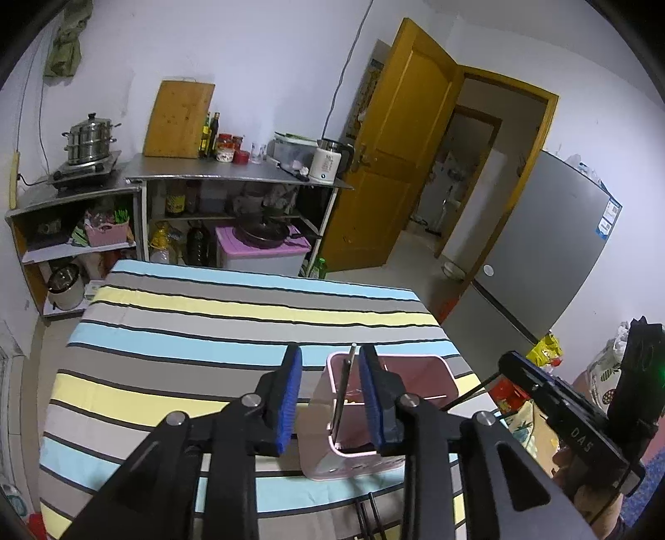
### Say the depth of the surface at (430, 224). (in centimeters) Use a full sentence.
The distance from the camera to the surface at (430, 224) is 372.8 centimeters.

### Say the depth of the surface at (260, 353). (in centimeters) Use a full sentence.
The distance from the camera to the surface at (260, 353) is 36.4 centimeters.

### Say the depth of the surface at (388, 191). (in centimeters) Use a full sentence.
The distance from the camera to the surface at (388, 191) is 174.1 centimeters.

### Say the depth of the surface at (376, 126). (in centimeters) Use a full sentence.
The distance from the camera to the surface at (376, 126) is 131.7 centimeters.

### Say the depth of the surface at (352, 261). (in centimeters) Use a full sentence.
The distance from the camera to the surface at (352, 261) is 203.2 centimeters.

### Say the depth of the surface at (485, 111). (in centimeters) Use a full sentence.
The distance from the camera to the surface at (485, 111) is 208.3 centimeters.

